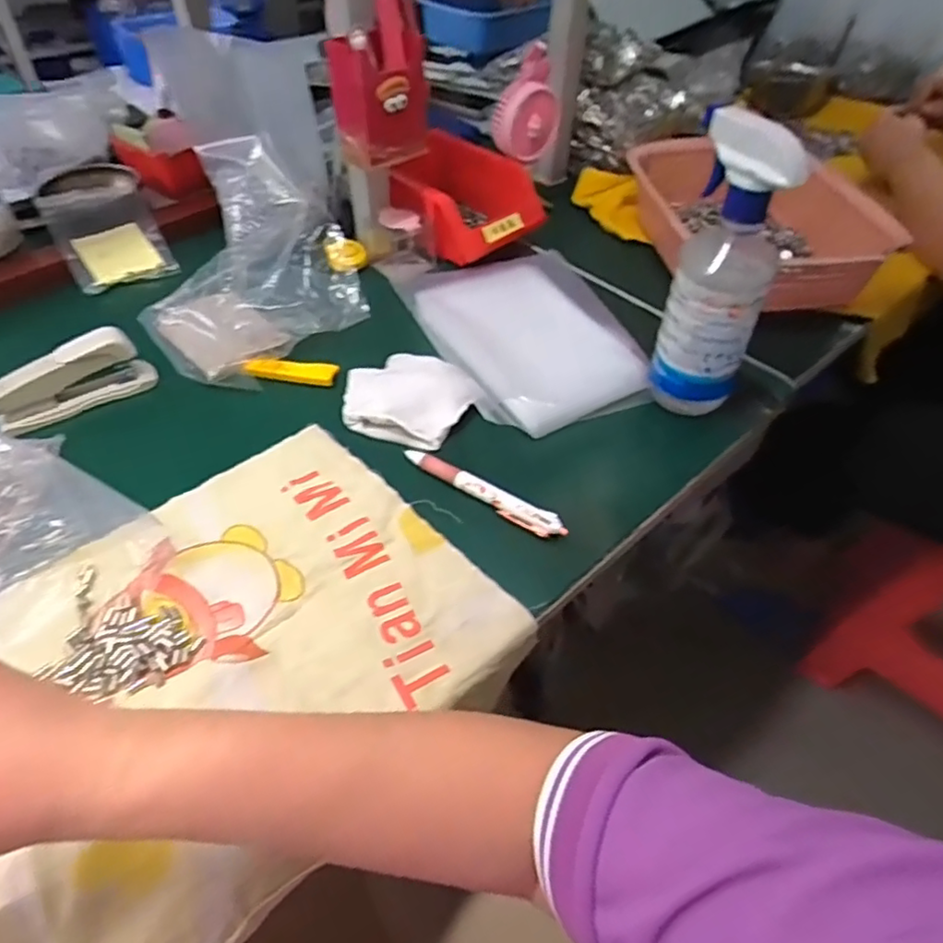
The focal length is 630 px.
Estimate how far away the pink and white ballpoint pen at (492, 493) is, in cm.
48.0
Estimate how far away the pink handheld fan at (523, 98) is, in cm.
69.0
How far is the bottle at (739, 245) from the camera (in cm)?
47.6
